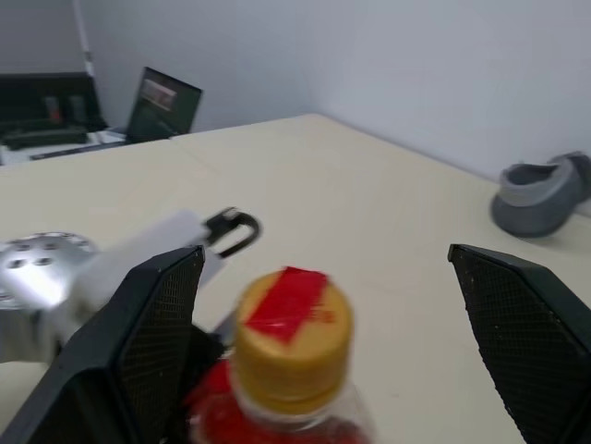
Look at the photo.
Input: Can you tell how far the yellow-red cap located at (x=295, y=339) is from the camera?
(a) 8.3 cm
(b) 5.2 cm
Output: a
Input: Please compute the straight-line distance between the spot at pixel (x=324, y=383) and the yellow-red cap located at (x=295, y=339).
(a) 2.4 cm
(b) 1.3 cm
Output: b
Input: When you look at this photo, can you tell me which of the two, the spot at pixel (x=571, y=354) or the spot at pixel (x=324, y=383), is positioned farther away from the camera that took it?
(a) the spot at pixel (x=324, y=383)
(b) the spot at pixel (x=571, y=354)
Output: a
Input: If I'm looking through this camera, how far away is the spot at pixel (x=71, y=247)?
(a) 11.2 cm
(b) 20.6 cm
Output: b
Input: What distance separates the spot at pixel (x=137, y=270) from the camera?
(a) 14.6 cm
(b) 2.1 cm
(c) 4.1 cm
(d) 7.7 cm
Output: d
Input: i need the depth for the spot at pixel (x=160, y=296)
(a) 3.4 cm
(b) 1.6 cm
(c) 7.2 cm
Output: c
Input: Check: the spot at pixel (x=335, y=335) nearer than 5 cm to camera?
(a) No
(b) Yes
Output: a
